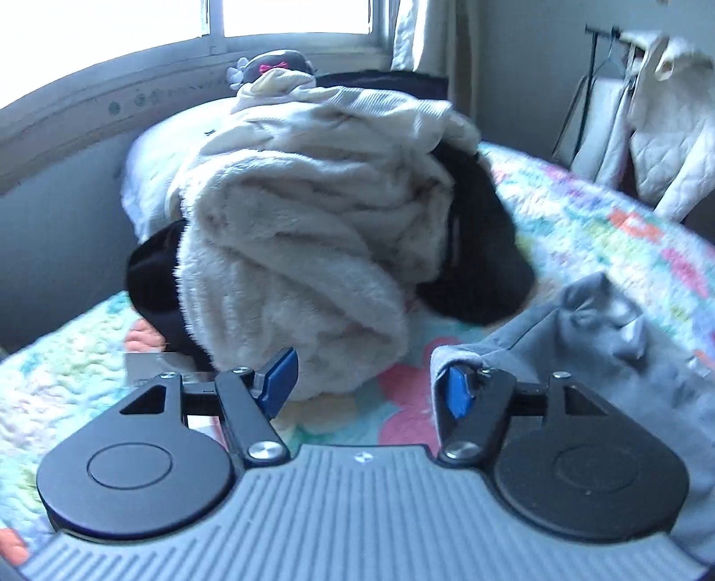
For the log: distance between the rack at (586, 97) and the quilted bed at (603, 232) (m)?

Roughly 0.77 meters.

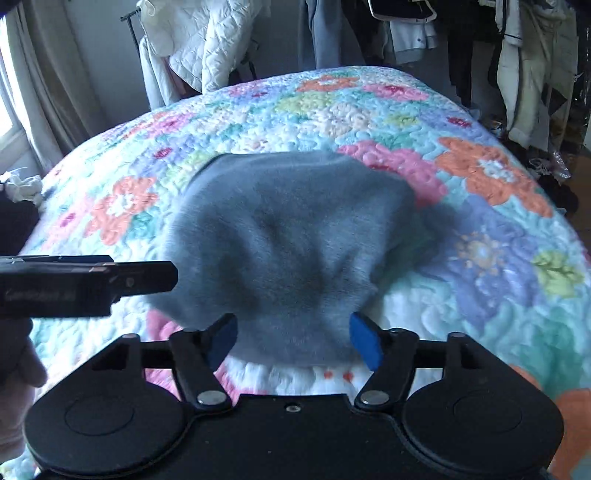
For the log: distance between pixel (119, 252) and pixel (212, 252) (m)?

Roughly 0.20 meters.

